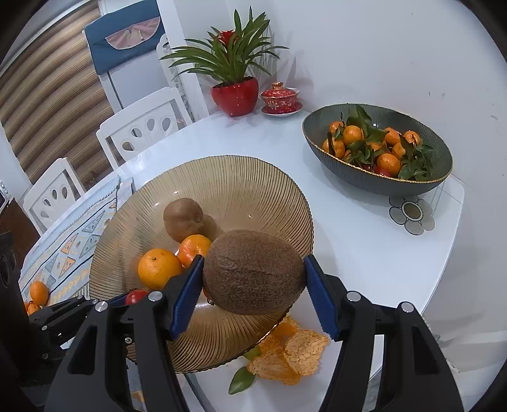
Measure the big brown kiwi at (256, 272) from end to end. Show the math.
Real size: about 5.7 cm
Opposite edges: (203, 272), (304, 272)
Apparent size = 304 - 203 = 101 px
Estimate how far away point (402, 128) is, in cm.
28.9
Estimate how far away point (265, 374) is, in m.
0.126
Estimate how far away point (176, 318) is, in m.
0.067
